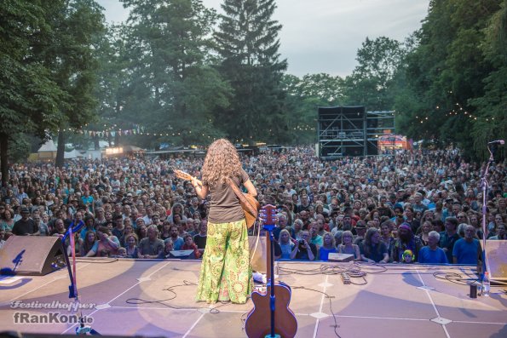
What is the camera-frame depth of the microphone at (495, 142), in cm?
504.7
